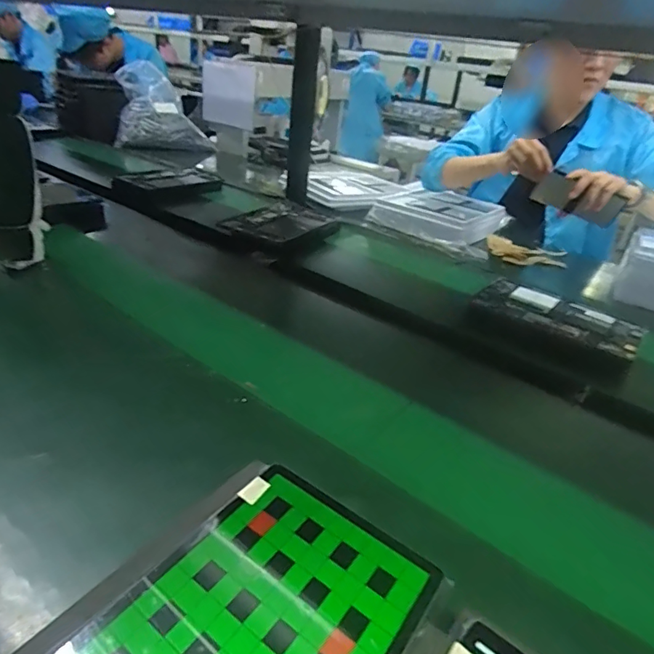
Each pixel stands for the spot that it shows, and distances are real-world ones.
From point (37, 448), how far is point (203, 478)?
0.164 m

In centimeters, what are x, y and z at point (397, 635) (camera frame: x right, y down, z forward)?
(4.6, 20.1, 31.2)

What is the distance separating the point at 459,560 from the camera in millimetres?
415

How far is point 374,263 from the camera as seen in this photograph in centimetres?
110.0

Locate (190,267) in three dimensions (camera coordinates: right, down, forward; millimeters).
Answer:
(-273, -119, 959)

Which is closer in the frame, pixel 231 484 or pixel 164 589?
pixel 164 589

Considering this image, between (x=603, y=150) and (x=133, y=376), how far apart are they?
1.193 metres

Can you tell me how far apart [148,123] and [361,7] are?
0.969 meters

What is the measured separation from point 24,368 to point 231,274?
42.0 centimetres

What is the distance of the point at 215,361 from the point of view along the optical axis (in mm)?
696

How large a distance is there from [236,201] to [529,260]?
0.770 meters

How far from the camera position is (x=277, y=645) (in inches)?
11.91

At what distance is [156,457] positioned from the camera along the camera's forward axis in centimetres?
47.7

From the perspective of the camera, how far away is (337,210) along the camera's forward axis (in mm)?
1220

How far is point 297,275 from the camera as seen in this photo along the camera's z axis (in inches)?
35.54

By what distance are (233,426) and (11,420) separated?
0.224 meters

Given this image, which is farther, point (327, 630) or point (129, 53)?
point (129, 53)

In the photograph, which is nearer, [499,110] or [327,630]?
[327,630]

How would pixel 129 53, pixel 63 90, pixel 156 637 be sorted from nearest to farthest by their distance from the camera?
1. pixel 156 637
2. pixel 63 90
3. pixel 129 53

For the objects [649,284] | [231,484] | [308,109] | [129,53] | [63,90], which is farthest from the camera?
[129,53]

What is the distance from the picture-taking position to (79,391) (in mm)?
543

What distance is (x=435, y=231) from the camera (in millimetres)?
1119

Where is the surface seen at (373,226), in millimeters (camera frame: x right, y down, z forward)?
(116, -251, 1193)
